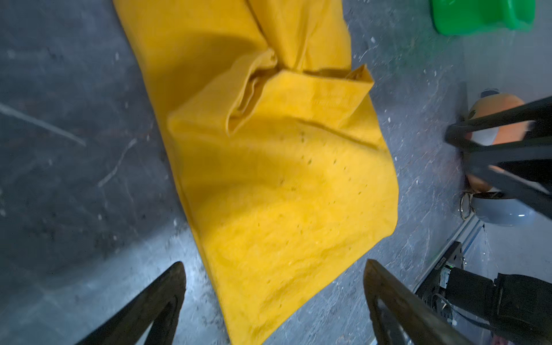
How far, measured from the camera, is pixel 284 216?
16.3 cm

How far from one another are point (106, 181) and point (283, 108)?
12.5cm

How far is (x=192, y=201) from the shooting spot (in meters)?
0.132

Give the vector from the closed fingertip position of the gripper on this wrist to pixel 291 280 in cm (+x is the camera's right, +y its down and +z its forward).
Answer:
(1.4, 4.7, 7.9)

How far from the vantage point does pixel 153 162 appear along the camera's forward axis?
0.129 metres

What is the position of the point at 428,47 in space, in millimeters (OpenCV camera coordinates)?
(280, -200, 353)

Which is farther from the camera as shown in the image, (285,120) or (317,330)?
(317,330)

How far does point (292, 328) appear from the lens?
18.9cm

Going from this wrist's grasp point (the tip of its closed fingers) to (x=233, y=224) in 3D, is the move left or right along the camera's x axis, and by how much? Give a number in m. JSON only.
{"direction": "left", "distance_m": 0.031}

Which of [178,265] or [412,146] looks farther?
[412,146]

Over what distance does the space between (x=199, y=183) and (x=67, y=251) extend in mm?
76

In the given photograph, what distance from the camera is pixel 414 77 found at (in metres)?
0.323

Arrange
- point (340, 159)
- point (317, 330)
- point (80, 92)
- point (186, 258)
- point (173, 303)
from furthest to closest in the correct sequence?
point (317, 330) > point (340, 159) > point (186, 258) > point (80, 92) > point (173, 303)

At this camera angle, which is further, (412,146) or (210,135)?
(412,146)

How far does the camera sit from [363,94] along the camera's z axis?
0.174m

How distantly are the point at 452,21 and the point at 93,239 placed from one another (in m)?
0.551

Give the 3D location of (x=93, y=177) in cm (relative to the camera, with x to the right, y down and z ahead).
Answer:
(-10.6, 0.7, 11.3)

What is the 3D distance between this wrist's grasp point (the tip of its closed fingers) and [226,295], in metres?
0.071

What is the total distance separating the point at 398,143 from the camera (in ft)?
0.969

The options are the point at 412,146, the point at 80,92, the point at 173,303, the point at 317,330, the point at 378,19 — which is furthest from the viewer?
the point at 412,146

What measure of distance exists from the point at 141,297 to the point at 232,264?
0.266ft

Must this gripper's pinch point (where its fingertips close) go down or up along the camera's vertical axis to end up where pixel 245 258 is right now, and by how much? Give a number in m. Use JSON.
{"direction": "down", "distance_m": 0.019}

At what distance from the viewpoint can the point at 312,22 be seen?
16.8cm

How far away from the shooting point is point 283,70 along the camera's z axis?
0.480 feet

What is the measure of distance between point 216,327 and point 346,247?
0.453 feet

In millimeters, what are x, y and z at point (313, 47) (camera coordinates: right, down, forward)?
(34, -98, 173)

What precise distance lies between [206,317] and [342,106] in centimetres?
19.7
